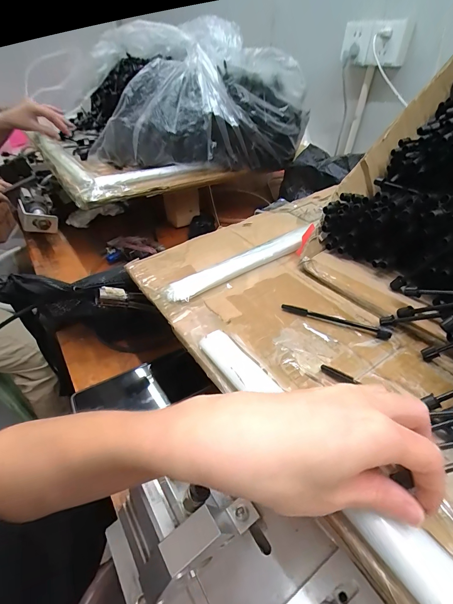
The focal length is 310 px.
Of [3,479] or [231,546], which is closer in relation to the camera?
[3,479]

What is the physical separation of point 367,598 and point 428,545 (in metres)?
0.084

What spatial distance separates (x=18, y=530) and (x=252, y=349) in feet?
1.326

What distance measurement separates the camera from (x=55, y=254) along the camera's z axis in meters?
0.647

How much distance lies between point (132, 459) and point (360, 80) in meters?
1.066

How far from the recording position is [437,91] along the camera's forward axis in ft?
1.327

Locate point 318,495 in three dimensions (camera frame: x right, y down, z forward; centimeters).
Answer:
(4.0, 8.5, 13.7)

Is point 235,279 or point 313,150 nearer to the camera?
point 235,279

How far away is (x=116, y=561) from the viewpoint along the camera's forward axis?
0.255m

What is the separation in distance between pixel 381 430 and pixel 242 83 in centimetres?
63.7

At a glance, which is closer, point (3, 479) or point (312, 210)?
point (3, 479)

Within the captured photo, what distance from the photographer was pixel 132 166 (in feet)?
2.080

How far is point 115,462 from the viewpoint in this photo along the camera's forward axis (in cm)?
16.2

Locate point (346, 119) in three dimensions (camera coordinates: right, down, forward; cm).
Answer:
(36.2, -54.9, 93.2)

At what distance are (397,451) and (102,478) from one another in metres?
0.158

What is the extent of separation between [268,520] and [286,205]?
42.9 centimetres

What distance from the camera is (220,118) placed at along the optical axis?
0.570 m

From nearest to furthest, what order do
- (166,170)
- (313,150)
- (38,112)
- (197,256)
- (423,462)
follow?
(423,462) → (197,256) → (166,170) → (313,150) → (38,112)

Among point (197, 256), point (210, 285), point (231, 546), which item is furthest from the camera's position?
point (197, 256)

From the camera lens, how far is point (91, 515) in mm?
434

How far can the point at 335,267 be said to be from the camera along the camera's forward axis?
1.142ft

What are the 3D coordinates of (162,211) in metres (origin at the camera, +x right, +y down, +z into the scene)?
(-0.150, -0.211, 0.724)

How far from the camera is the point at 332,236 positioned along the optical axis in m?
0.362
